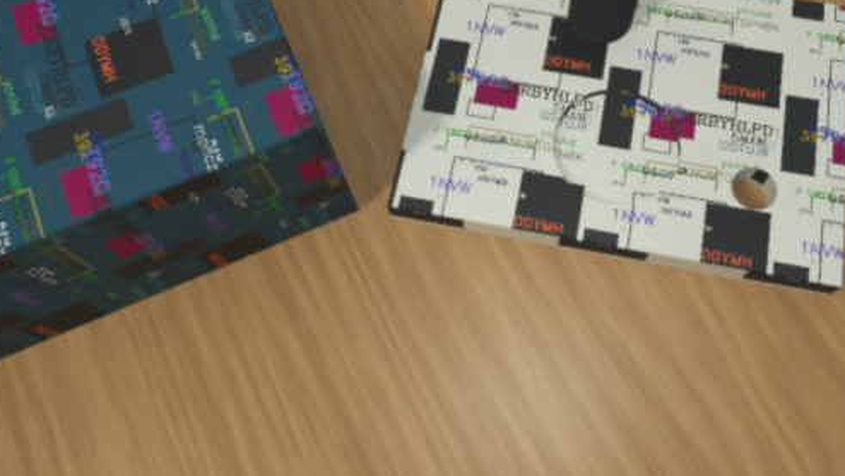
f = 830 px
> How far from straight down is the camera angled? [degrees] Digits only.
19
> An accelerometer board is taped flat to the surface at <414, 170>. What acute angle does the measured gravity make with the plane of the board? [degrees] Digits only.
90
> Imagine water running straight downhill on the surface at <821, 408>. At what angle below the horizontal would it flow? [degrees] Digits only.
0
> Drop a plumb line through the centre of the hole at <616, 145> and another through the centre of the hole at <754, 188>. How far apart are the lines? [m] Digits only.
0.06
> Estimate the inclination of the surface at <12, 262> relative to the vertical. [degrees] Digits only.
0
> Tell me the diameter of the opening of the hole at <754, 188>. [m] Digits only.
0.02
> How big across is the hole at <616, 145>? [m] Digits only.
0.05
